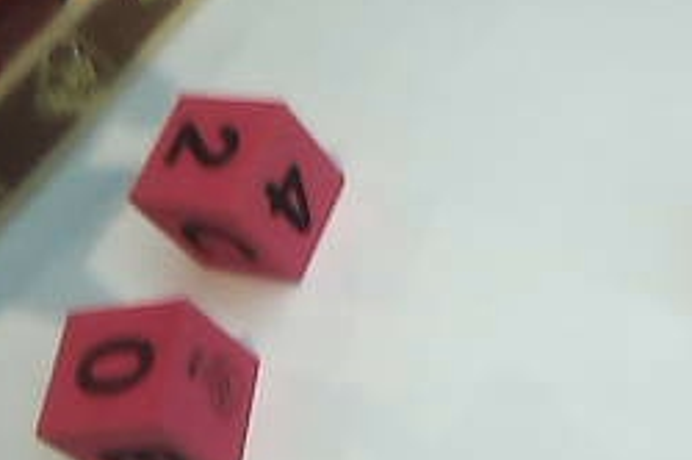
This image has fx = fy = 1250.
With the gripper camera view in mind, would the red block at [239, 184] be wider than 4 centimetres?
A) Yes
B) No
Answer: A
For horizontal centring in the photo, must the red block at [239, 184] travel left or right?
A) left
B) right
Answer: B
